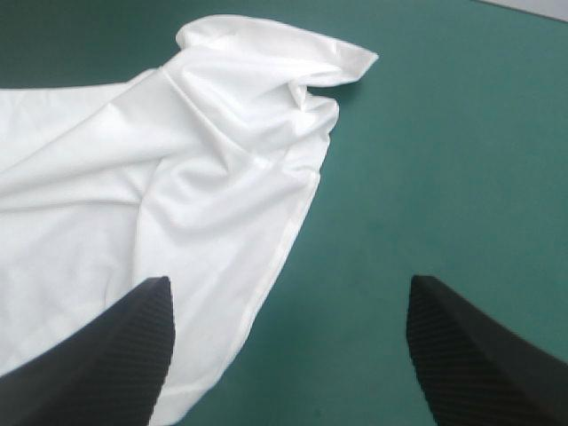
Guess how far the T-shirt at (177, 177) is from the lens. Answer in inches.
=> 13
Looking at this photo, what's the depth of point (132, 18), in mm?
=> 385
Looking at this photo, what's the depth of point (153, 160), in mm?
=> 347
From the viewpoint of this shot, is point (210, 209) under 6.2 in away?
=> No
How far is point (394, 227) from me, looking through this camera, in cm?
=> 35
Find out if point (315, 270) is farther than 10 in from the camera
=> Yes
